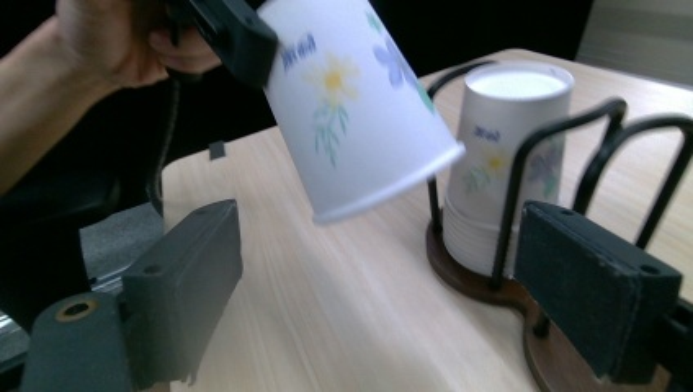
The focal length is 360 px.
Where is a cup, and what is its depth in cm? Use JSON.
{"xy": [368, 138], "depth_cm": 12.0}
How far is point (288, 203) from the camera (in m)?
0.360
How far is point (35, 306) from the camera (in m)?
0.363
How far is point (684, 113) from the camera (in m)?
0.377
